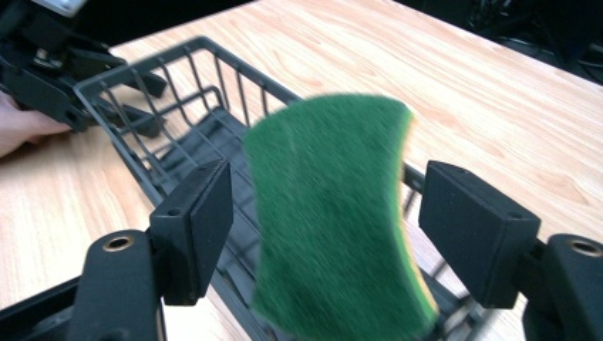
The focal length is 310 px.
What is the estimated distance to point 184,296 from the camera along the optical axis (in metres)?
0.072

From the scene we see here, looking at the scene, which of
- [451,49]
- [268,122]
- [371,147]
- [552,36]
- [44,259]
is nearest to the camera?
[371,147]

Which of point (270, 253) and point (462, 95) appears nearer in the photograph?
point (270, 253)

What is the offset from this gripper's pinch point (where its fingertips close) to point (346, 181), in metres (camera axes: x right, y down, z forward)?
(0.009, -0.002, 0.007)

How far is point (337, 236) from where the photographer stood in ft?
0.387

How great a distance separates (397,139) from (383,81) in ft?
0.850

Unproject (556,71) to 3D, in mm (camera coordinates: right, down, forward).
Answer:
(297, -114, 356)

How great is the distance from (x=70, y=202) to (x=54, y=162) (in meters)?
0.059

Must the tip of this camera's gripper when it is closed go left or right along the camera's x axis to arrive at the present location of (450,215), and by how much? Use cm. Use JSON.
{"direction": "right", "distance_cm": 3.3}

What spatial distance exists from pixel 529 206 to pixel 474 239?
0.698 feet

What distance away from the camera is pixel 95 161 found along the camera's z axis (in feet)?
0.946

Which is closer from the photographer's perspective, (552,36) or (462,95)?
(462,95)

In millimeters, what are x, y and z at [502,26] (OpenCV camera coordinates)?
(986, -705, 1499)

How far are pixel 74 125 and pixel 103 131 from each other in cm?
7.4

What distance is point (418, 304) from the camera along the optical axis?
0.105 metres

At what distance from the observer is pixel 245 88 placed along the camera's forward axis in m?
0.352

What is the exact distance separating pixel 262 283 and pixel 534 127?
31.2 centimetres

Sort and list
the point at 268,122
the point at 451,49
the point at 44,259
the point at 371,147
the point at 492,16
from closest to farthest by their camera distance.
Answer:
the point at 371,147
the point at 268,122
the point at 44,259
the point at 451,49
the point at 492,16

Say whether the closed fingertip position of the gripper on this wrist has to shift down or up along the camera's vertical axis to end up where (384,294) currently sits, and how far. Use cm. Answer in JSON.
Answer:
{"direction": "down", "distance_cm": 3.8}

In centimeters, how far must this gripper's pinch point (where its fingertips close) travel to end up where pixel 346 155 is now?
1.8

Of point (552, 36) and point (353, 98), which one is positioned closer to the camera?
point (353, 98)

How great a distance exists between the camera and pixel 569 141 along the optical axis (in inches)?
11.20

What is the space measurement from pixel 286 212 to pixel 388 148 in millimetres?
48

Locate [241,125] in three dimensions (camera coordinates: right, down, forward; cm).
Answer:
(-4.9, -3.7, 25.4)

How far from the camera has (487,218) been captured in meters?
0.072

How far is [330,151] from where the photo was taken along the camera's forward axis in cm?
12.4

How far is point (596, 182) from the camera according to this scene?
9.99 inches
